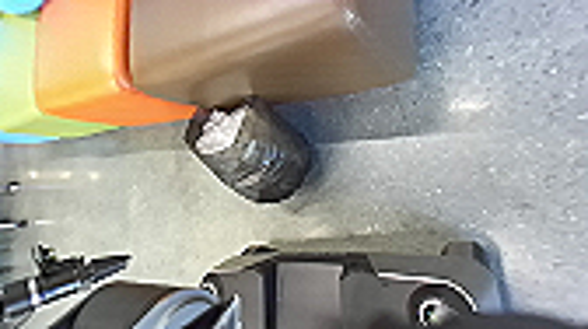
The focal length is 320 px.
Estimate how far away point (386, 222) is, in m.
0.826
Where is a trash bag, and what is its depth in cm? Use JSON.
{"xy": [267, 166], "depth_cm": 78.6}
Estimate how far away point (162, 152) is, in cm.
142.4
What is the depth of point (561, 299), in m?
0.622
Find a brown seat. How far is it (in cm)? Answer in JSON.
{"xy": [271, 43], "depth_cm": 53.5}
